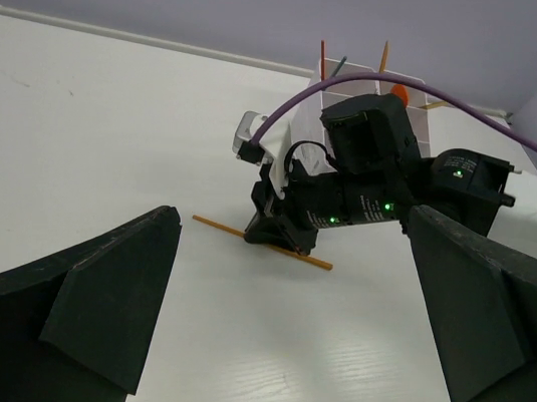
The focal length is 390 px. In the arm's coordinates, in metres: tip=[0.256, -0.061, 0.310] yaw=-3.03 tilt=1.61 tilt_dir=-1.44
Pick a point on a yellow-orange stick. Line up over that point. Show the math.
Yellow-orange stick: at (326, 265)
Going straight down, the gripper lands at: (179, 390)
Gap right in the picture ≈ 0.151 m
Gap up in the picture ≈ 0.155 m
Picture right, in the arm's axes = (cos(yaw), sin(yaw)) = (cos(-3.03), sin(-3.03)) = (-0.994, -0.111)
Picture up, in the arm's axes = (-sin(yaw), cos(yaw)) = (0.111, -0.994)
Move = gap right · picture right + gap up · picture up = 0.151 · (-0.994, -0.111) + 0.155 · (0.111, -0.994) = (-0.133, -0.171) m
Goal = tip + move = (0.256, -0.061) + (-0.133, -0.171) = (0.123, -0.232) m
Length of the move = √((-0.133)² + (-0.171)²) = 0.217 m
Lined up before the move (within 0.02 m)? 0.217 ≥ 0.02, so no
